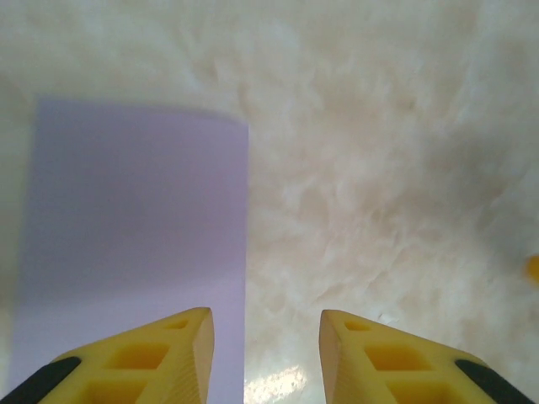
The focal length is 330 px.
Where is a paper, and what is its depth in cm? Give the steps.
Pixel: (136, 227)
Edges: (22, 242), (244, 259)
Span in the image = √((244 − 22)² + (259 − 242)²) = 223 px
Physical span ≈ 9.9 cm
Depth = focal length × physical span ÷ span in the image = 330 × 9.9 ÷ 223 = 14.7 cm
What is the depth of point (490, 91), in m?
0.29
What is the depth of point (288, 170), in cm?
19.3
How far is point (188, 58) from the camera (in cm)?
17.4
